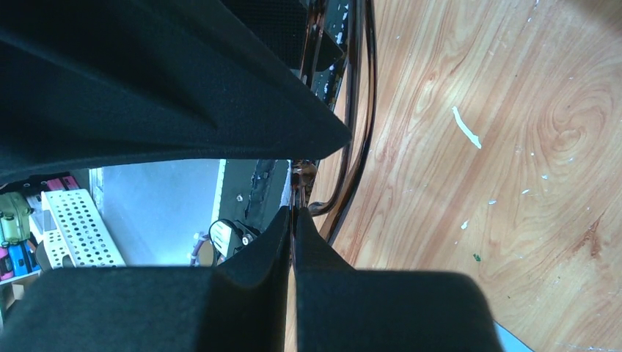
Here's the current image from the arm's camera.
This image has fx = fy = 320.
### Can you tell me which is farther away, pixel 246,153 or pixel 273,210? Tell me briefly.
Looks like pixel 273,210.

### Depth check: which is nearer the camera, pixel 379,28 or pixel 116,93? Tell me briefly.
Pixel 116,93, I think.

### What's nearer the camera in this picture, pixel 574,277 or pixel 180,105? Tell me briefly.
Pixel 180,105, it seems.

